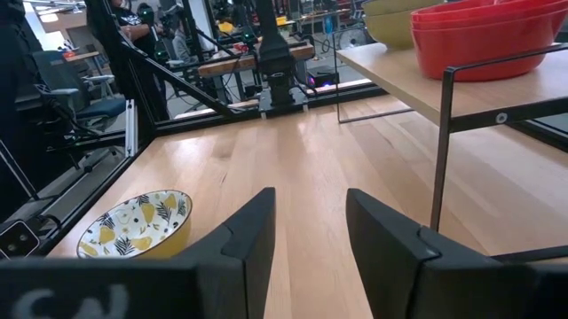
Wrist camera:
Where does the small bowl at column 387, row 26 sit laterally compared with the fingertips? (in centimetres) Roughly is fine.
About 14 cm right, I think.
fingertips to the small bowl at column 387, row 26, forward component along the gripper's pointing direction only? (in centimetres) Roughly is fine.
The small bowl at column 387, row 26: 38 cm.
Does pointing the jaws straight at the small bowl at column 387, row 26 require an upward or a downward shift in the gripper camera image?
I'd say up.
